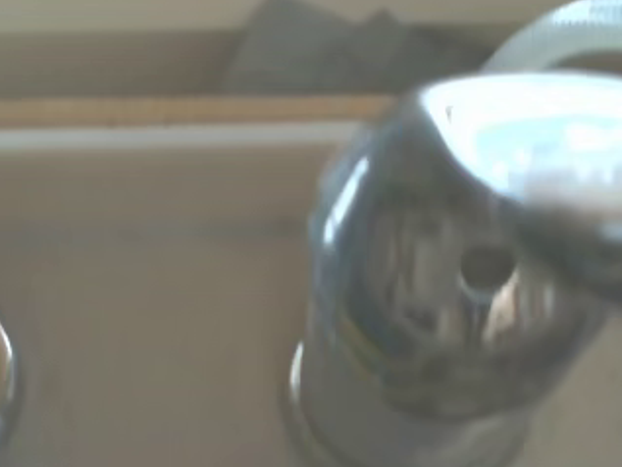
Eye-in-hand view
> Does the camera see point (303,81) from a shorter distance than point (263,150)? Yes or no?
No.
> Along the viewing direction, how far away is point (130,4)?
About 30.6 cm.
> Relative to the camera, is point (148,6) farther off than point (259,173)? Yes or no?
Yes.
